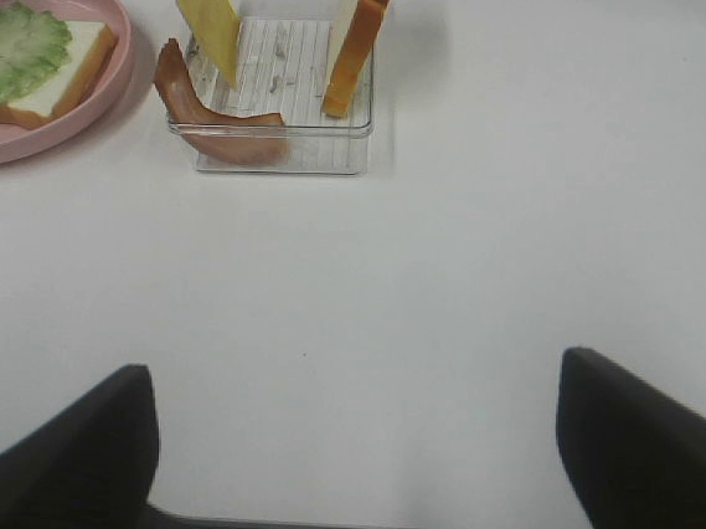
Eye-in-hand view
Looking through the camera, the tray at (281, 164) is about 42.3 centimetres away.
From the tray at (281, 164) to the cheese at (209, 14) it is 13.3 centimetres.
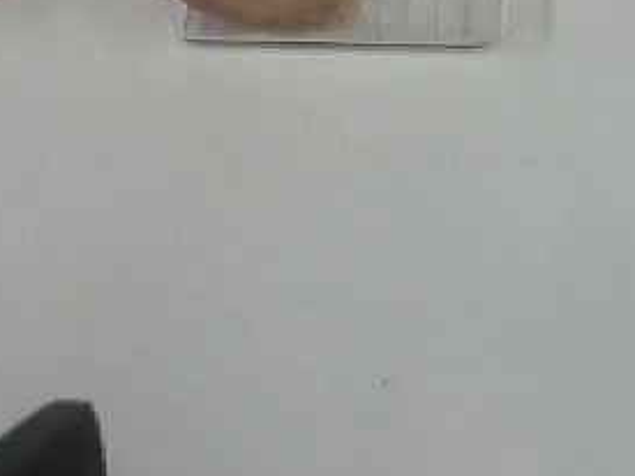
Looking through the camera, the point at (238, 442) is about 35.5 centimetres away.
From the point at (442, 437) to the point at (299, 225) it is 8.9 centimetres.
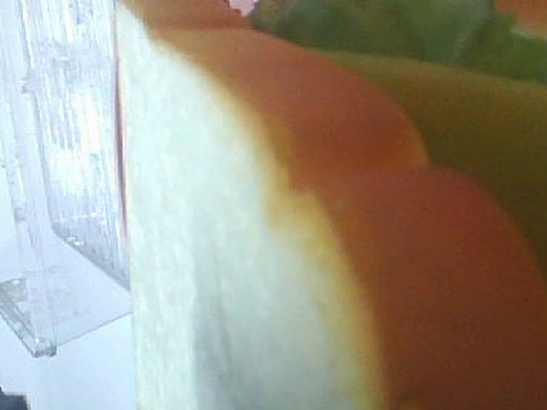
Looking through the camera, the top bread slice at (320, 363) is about 6.9 centimetres away.
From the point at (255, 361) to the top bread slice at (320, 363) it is 2.0 centimetres.
